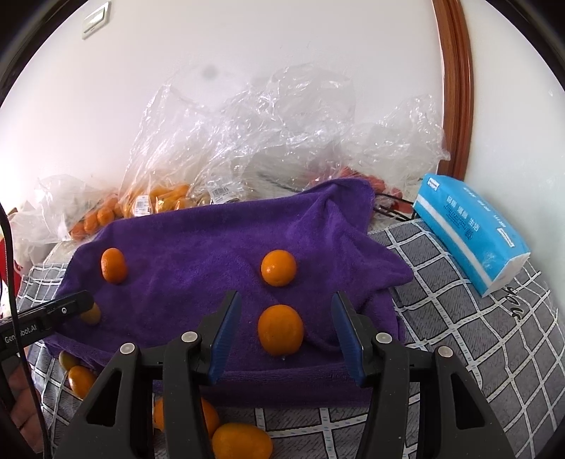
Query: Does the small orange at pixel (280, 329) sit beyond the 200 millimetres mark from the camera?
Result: no
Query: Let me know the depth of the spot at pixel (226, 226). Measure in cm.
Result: It's roughly 26.2 centimetres from the lens.
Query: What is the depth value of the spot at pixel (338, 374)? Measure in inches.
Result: Depth: 3.9 inches.
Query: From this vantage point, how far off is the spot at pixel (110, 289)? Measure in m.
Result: Around 0.190 metres.
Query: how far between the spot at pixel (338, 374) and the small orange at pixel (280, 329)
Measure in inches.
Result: About 1.9 inches apart.
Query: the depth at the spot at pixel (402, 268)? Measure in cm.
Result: Roughly 15.6 centimetres from the viewpoint.
